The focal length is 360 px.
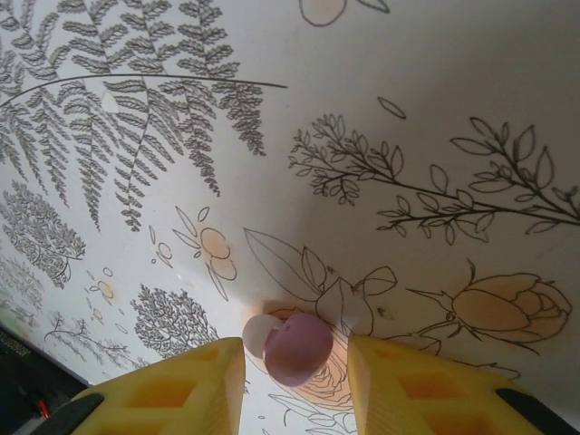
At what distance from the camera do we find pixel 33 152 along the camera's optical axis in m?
0.132

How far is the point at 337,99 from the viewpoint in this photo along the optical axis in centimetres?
6.5

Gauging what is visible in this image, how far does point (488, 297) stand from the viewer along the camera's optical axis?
0.221ft

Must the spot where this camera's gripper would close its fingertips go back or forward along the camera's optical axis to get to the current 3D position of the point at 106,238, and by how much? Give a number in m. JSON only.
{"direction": "forward", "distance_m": 0.039}

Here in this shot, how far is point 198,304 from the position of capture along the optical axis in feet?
0.393

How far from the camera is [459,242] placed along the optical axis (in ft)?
0.215

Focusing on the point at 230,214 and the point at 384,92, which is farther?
the point at 230,214

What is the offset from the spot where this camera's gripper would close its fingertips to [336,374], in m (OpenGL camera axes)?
(0.011, -0.009, -0.007)

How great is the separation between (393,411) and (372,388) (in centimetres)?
1.1

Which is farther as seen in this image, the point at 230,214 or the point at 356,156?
the point at 230,214

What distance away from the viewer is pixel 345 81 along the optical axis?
63 millimetres

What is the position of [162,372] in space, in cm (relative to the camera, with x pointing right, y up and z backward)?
(-2.6, -3.2, -7.1)

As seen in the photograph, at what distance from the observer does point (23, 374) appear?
0.257m

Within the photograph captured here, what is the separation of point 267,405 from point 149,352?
0.065 metres

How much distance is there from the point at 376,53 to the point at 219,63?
0.034m

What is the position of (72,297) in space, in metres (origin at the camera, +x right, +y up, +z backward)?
(-0.111, -0.041, -0.177)

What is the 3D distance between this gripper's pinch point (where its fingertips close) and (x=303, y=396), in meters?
0.030

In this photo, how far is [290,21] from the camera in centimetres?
6.3

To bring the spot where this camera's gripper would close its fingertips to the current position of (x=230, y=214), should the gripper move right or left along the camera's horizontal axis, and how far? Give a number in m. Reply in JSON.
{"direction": "left", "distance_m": 0.017}

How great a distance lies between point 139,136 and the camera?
0.320ft

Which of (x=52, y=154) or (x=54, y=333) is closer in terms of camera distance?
(x=52, y=154)

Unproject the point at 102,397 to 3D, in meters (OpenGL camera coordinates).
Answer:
(-0.034, -0.032, -0.063)

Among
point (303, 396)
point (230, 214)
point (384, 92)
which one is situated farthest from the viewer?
point (303, 396)

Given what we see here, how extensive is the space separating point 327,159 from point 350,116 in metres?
0.010

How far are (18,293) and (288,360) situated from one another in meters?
0.217

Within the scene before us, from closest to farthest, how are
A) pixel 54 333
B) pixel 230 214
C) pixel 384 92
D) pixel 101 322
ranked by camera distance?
pixel 384 92 → pixel 230 214 → pixel 101 322 → pixel 54 333

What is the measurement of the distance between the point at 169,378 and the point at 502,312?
0.067m
